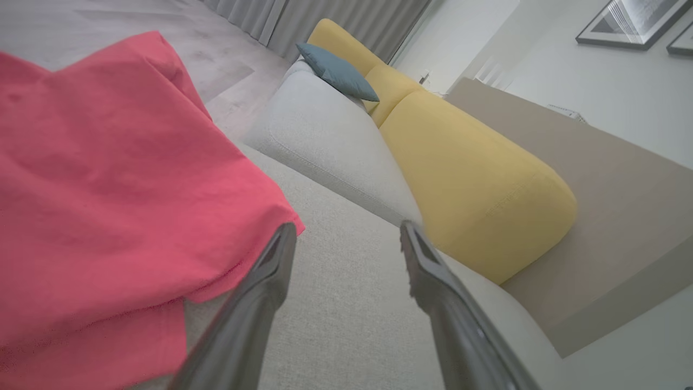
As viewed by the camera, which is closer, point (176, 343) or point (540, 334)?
point (176, 343)

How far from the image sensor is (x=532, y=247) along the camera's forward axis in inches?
30.69

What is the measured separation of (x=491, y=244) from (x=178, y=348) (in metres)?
0.795

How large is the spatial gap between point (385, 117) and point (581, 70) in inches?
41.80

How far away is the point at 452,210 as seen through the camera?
2.644 ft

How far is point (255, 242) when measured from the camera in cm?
21.1

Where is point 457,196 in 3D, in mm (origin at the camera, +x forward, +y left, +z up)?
(817, -344, 31)

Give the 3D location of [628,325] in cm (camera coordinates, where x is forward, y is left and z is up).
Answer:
(75.1, -85.6, -36.0)

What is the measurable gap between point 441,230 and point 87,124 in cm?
80.6

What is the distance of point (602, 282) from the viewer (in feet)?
2.229

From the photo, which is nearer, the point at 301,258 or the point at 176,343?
the point at 176,343

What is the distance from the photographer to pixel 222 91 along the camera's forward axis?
58.04 inches

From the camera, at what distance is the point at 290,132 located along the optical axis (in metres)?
0.661

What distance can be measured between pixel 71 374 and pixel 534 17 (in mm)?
2393

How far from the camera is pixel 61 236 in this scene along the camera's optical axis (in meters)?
0.135

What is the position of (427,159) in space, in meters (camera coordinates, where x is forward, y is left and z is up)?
(1.060, -0.324, 0.190)

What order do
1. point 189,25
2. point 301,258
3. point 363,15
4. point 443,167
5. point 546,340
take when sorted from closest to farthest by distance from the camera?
point 301,258 → point 546,340 → point 443,167 → point 189,25 → point 363,15

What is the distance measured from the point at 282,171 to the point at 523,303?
84.7cm

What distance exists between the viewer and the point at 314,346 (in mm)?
235

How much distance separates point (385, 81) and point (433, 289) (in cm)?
215.9

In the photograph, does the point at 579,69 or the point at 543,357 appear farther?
the point at 579,69

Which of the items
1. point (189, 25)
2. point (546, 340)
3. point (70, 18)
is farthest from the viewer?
point (189, 25)

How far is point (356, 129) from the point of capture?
1.028 m
